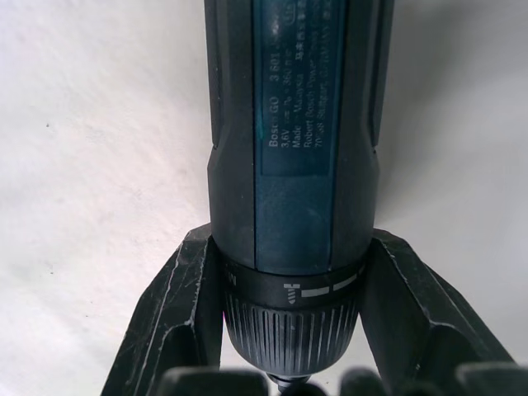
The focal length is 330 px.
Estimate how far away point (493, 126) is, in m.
0.087
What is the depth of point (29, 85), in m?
0.088
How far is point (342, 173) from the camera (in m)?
0.065
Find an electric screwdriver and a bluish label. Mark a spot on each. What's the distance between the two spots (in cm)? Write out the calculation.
Electric screwdriver: at (298, 66), depth ≈ 5.6 cm
Bluish label: at (299, 41), depth ≈ 5.6 cm
Gap across the image ≈ 0.4 cm
Depth gap = 5.6 - 5.6 = 0.0 cm
Straight-line distance = √(gap across the image² + depth gap²) = √(0.4² + 0.0²) = 0.4 cm
